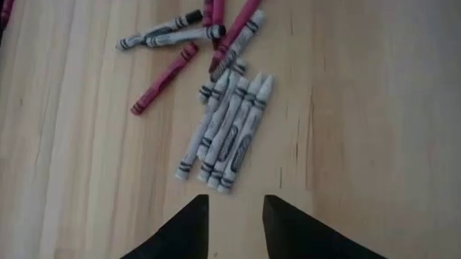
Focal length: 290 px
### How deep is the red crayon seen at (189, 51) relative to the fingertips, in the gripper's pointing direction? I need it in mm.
162 mm

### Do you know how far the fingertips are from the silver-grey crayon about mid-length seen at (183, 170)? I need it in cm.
11.9 cm

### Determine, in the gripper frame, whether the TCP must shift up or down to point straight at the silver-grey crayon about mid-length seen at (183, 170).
down

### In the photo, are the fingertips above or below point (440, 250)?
above

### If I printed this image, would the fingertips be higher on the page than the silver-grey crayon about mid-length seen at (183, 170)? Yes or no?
no

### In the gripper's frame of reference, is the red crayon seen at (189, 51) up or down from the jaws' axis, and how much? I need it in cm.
up: 5.7 cm

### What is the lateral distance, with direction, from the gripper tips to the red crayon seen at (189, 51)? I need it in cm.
left: 3.0 cm

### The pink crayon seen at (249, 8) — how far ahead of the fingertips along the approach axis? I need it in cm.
15.6 cm

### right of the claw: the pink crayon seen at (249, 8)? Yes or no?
yes

